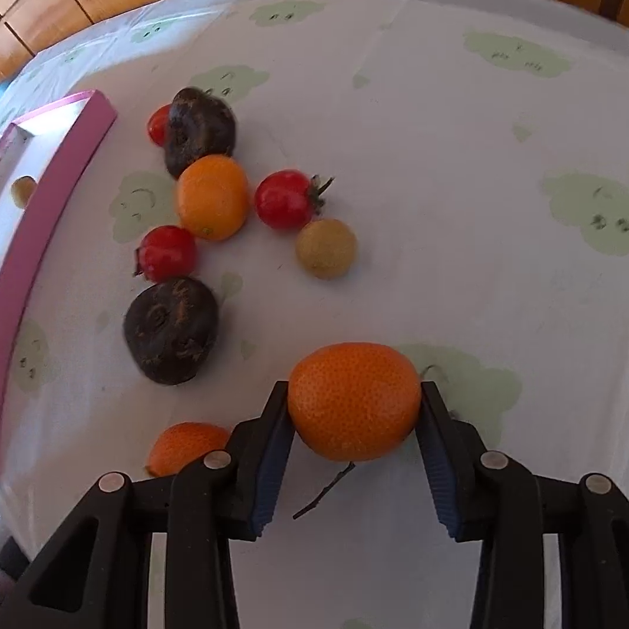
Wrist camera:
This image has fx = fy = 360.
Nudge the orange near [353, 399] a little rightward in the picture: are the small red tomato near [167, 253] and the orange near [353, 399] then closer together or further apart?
further apart
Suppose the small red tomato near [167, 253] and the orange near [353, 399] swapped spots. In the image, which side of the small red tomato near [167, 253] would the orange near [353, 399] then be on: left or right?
left
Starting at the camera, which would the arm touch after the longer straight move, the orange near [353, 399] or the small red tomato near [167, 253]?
the small red tomato
